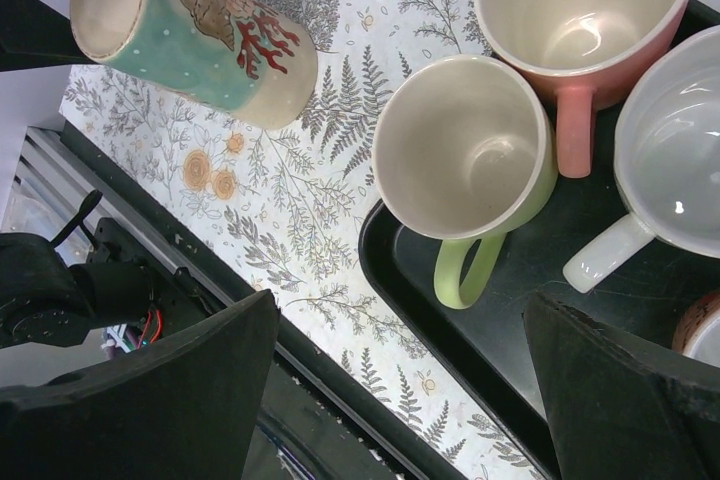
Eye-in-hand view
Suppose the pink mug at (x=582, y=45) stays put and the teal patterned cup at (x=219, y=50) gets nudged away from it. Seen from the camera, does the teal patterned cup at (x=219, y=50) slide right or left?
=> Left.
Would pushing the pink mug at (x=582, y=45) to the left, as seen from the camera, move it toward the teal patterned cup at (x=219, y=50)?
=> Yes.
